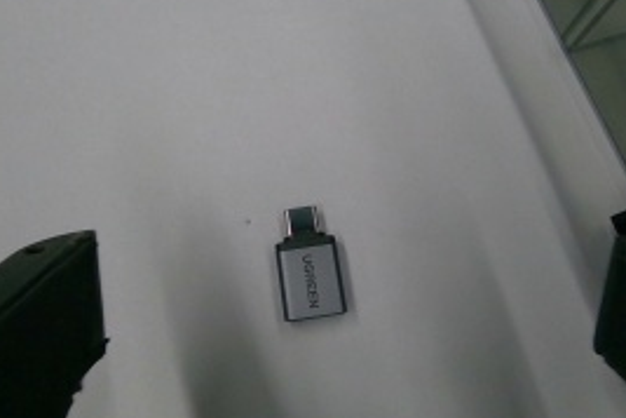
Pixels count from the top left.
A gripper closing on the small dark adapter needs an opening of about 0.014 m.
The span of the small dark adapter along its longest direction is 0.026 m.
